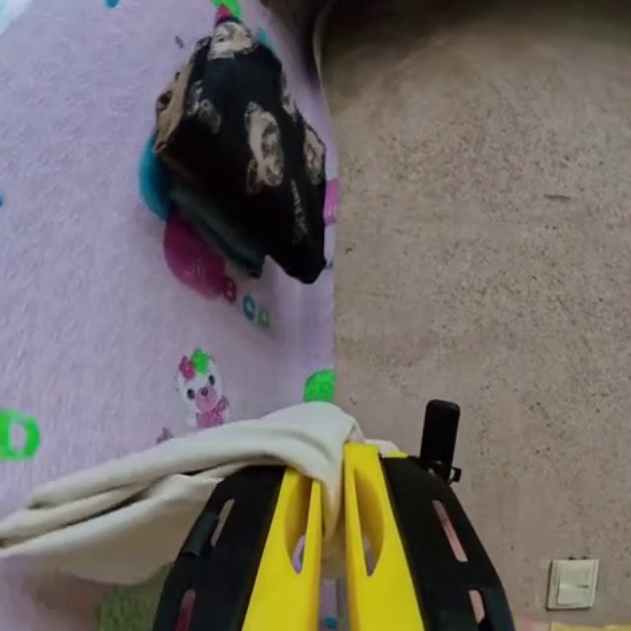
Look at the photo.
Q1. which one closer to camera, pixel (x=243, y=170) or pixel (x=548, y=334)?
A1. pixel (x=243, y=170)

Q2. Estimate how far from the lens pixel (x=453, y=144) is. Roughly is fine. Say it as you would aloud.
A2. seventy-five centimetres

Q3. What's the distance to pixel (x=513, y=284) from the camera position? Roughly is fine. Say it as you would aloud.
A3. sixty-two centimetres

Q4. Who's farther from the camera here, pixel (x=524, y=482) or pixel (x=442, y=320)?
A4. pixel (x=442, y=320)

